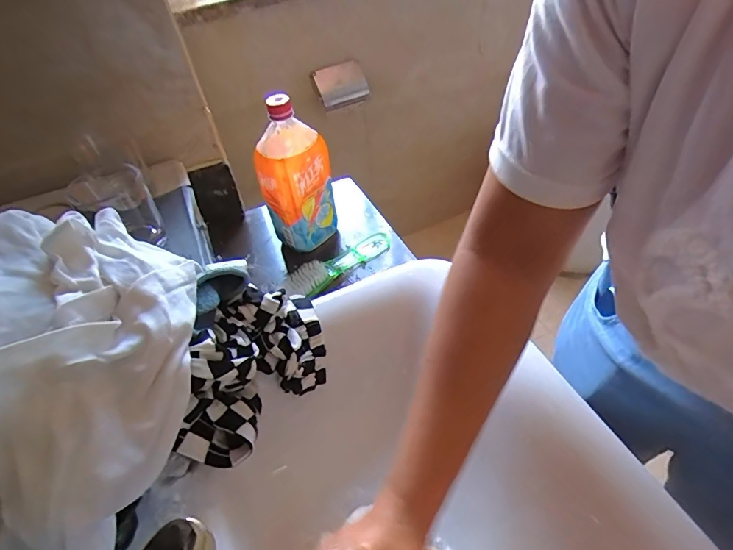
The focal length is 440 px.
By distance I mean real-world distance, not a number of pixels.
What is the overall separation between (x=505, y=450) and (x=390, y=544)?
0.165 m

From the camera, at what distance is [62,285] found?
0.296 meters

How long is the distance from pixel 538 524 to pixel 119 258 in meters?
0.403

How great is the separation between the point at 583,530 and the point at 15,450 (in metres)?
0.407

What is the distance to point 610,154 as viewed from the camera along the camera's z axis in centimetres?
26.4

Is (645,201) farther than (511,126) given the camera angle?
No

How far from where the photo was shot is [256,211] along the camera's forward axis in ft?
2.535

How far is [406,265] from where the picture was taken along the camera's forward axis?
1.623 feet

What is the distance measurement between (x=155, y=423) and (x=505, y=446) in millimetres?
301

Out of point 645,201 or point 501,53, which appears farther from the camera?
point 501,53

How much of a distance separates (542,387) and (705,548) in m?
0.156

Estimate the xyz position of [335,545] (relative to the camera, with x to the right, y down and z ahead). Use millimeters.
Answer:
(-22, 191, 312)

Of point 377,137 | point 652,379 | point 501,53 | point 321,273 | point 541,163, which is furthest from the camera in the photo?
point 377,137

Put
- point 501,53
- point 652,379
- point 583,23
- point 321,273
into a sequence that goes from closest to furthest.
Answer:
point 583,23 → point 652,379 → point 321,273 → point 501,53

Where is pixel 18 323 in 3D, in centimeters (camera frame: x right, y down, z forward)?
(-21.4, 3.0, 27.2)

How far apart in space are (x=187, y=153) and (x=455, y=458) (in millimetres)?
627

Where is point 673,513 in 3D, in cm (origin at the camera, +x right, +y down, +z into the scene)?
(23.8, 18.5, 34.2)

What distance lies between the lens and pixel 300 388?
0.430 meters

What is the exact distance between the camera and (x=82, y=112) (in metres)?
0.605

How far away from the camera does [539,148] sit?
0.274 meters

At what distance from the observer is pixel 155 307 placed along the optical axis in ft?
1.012

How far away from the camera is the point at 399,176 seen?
150.0 centimetres

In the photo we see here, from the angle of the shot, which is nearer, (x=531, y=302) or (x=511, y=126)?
(x=511, y=126)
